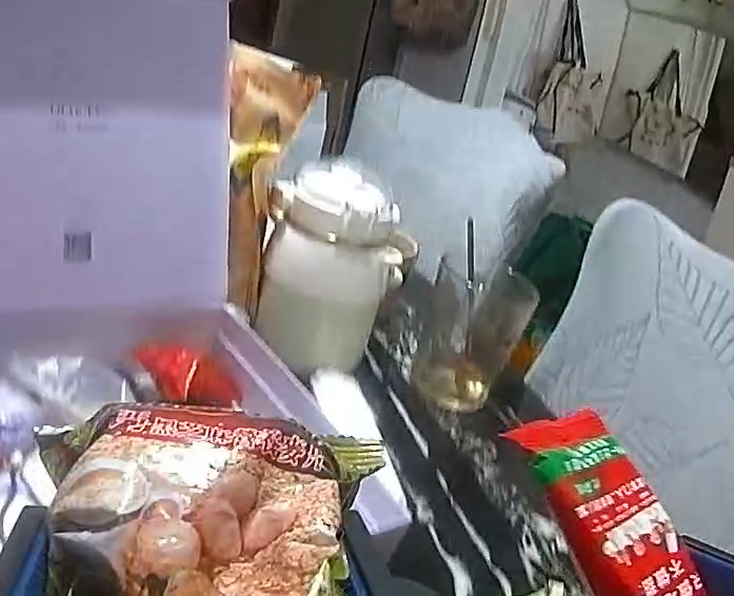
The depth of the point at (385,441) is 0.470 m.
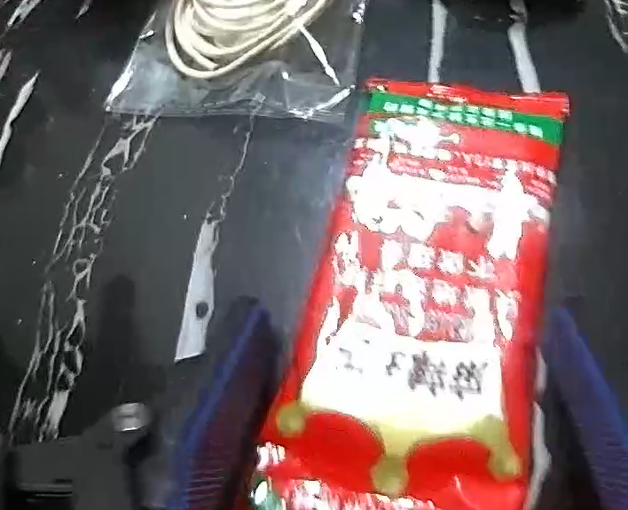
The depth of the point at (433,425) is 0.100 m.
